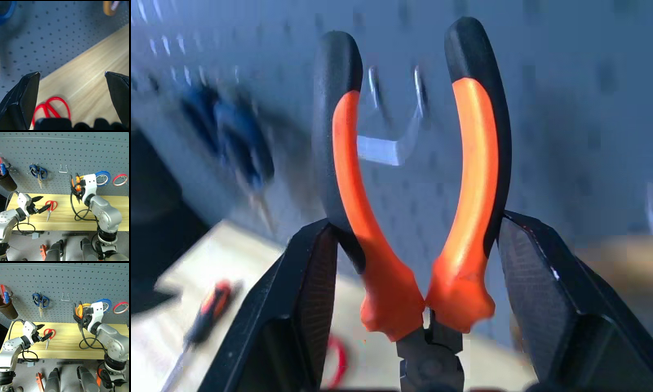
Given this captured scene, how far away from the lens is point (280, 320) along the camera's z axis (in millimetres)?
62

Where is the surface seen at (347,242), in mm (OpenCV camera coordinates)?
(-11, 13, 88)

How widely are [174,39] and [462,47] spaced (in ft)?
0.845

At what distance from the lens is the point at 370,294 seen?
9.1 centimetres

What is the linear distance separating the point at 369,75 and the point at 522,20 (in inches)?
3.04

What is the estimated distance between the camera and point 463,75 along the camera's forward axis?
0.087 meters

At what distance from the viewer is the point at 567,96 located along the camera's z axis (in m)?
0.124

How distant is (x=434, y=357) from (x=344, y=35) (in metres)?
0.096

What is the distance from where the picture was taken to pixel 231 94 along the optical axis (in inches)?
9.94

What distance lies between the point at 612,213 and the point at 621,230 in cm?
1.2

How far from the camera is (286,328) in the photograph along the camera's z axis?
0.206 ft

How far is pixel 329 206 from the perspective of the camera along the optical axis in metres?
0.087

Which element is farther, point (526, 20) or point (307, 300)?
point (526, 20)

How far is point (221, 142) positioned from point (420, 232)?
0.516 feet

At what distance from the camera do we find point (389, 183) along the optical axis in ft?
0.721

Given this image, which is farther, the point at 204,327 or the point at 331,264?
the point at 204,327

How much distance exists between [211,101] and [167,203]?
0.601 ft

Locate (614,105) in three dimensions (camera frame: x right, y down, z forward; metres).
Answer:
(0.084, -0.034, 0.118)

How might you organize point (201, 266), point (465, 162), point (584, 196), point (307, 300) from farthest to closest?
point (201, 266)
point (584, 196)
point (465, 162)
point (307, 300)

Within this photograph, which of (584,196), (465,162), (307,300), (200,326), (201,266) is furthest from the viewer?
(201,266)

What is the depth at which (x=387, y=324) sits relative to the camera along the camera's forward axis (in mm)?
93

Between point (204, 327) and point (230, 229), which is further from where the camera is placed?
point (230, 229)

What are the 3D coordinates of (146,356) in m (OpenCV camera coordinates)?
(-0.324, 0.215, 0.428)
